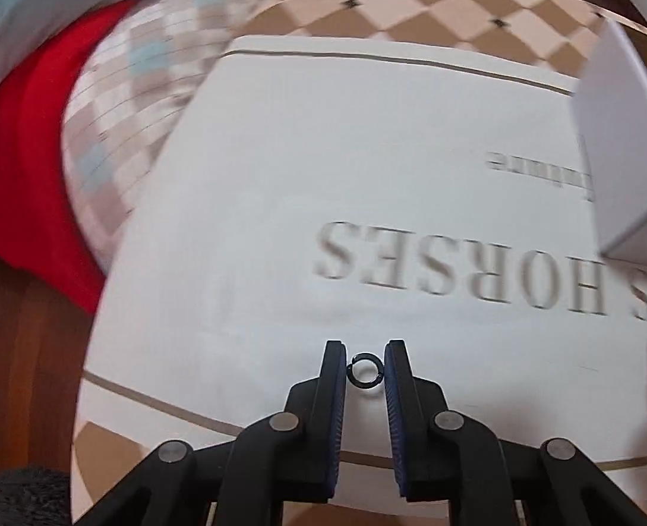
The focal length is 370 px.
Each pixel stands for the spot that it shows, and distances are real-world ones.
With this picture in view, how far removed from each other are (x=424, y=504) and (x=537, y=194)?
0.514 feet

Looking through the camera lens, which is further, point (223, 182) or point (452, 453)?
point (223, 182)

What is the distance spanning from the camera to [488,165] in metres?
0.171

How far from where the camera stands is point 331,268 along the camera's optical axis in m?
0.161

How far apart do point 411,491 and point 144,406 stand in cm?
13.4

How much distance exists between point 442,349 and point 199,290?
0.366 feet

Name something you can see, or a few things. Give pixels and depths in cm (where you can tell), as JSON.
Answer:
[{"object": "small black ring", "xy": [366, 371]}, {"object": "white printed cloth", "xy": [359, 161], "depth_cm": 18.0}]

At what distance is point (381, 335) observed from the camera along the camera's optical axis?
147 millimetres

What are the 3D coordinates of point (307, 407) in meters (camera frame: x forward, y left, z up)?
(0.085, 0.004, -0.035)

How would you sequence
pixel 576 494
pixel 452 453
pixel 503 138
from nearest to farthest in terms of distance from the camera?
pixel 576 494
pixel 452 453
pixel 503 138

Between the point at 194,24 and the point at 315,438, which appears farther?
the point at 194,24

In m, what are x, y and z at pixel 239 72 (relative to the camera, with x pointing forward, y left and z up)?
(0.219, 0.059, 0.127)

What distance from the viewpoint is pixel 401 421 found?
7.7 centimetres

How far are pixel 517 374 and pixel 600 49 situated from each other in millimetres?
184

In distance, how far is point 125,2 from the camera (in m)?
0.211

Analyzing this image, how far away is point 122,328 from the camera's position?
0.162 m

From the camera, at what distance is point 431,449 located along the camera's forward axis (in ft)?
0.224

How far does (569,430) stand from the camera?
0.120 meters
